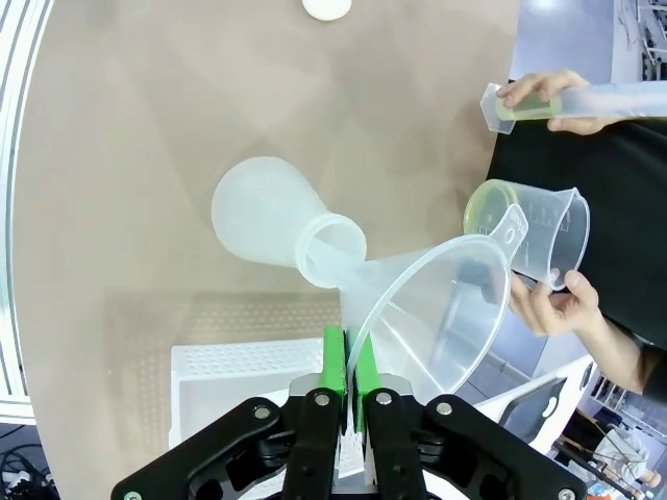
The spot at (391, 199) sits 46.3 cm from the camera.
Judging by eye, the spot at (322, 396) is 10.5 cm from the camera.
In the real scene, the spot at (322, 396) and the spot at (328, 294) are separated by 35.3 cm, point to point.
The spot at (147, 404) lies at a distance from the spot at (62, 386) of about 10.3 cm.
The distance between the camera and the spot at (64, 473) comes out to 33.1 cm.
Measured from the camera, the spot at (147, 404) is 37.4 cm away.
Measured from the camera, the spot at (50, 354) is 30.0 cm away.
